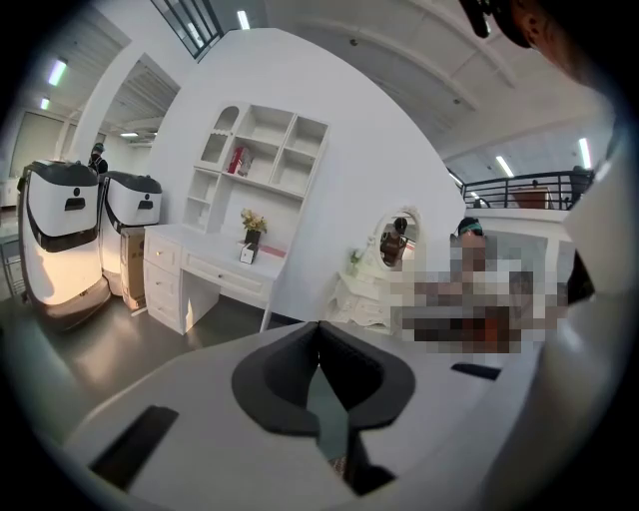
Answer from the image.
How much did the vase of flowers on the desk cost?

The photo can't show what the vase of flowers cost, so I can't tell.

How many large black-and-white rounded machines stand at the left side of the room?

Two

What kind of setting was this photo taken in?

It is a large indoor space with white walls, a high ceiling and strip lights.

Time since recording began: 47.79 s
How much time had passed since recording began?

47.79 s

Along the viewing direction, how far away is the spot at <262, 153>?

4.0 feet

